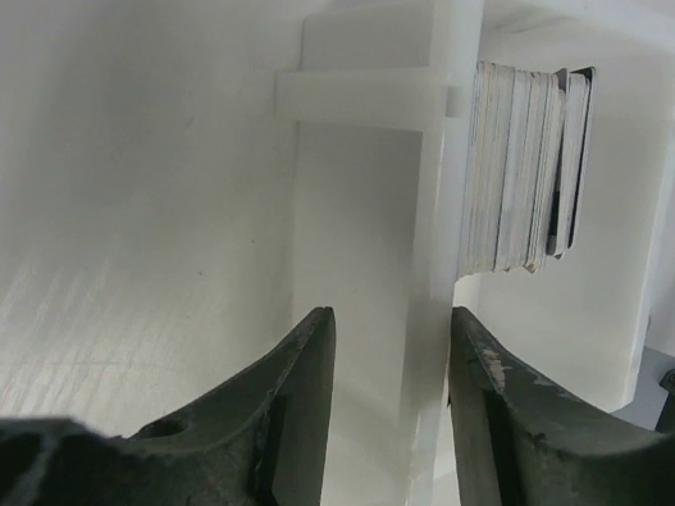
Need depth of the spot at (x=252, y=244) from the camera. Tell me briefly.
In this image, the depth of the spot at (x=252, y=244) is roughly 19 cm.

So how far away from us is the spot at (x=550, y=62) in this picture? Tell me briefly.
The range from the camera to the spot at (x=550, y=62) is 18 cm.

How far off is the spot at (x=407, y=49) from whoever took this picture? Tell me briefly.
The z-distance from the camera to the spot at (x=407, y=49) is 14 cm.

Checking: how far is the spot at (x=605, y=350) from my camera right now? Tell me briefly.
The spot at (x=605, y=350) lies at roughly 20 cm from the camera.

